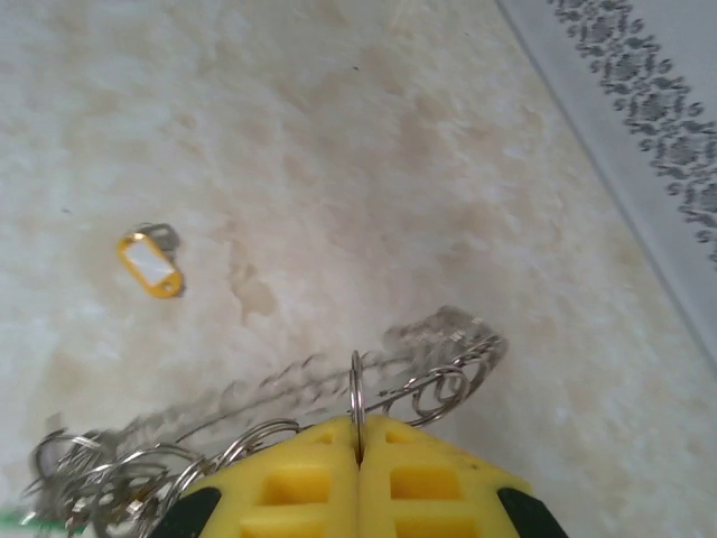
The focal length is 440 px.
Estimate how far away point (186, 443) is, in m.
0.246
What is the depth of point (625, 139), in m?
0.515
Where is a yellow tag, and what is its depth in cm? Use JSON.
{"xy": [140, 254], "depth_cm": 27.7}
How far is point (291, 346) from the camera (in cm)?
29.3
